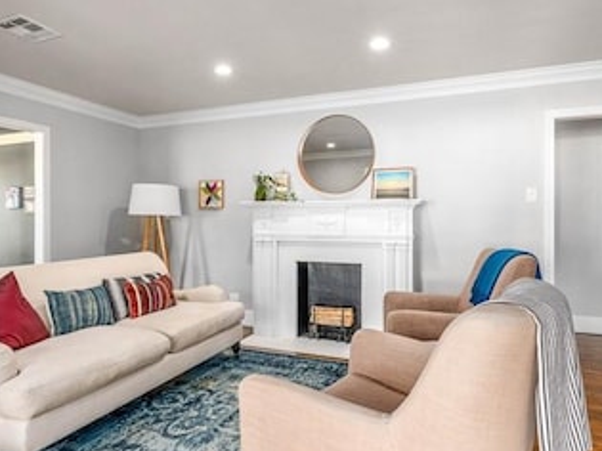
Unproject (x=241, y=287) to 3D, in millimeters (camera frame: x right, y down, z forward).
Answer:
(-630, 646, 4971)

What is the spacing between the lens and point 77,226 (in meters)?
4.63

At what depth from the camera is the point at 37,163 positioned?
14.1 ft

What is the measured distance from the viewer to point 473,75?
3.85 metres

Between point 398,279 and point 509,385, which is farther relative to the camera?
point 398,279

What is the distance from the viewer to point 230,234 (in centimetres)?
499

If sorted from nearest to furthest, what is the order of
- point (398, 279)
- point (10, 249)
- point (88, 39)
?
1. point (88, 39)
2. point (398, 279)
3. point (10, 249)

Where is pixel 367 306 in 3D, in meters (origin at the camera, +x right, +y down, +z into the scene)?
(0.57, 0.70, 4.14)

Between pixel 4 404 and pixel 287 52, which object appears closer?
pixel 4 404

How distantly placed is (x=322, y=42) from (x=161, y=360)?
2.25 meters

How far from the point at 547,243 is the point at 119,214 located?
164 inches

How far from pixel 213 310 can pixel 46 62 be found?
2215mm

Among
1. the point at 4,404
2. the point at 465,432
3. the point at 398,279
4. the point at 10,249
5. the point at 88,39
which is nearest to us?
the point at 465,432

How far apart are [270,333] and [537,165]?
2690mm

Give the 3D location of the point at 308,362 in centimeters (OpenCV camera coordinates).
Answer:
(5, 105, 369)

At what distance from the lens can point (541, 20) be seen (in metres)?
2.79

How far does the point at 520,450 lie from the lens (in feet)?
4.11

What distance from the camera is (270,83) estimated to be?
403 cm

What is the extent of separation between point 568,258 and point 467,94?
2.03 m

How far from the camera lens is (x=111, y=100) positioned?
4569 millimetres

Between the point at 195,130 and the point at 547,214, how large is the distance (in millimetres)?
3457

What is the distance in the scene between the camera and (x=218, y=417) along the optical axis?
2.63 m

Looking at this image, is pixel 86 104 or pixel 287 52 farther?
pixel 86 104
